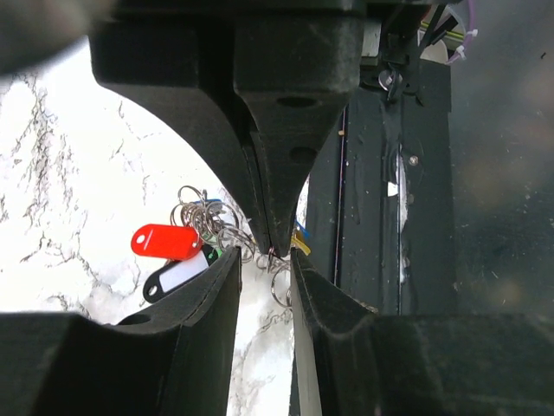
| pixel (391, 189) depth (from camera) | 0.36 m |
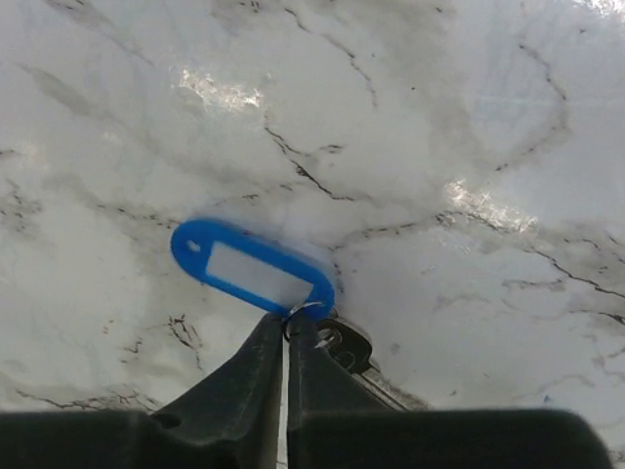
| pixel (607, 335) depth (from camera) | 0.14 m |
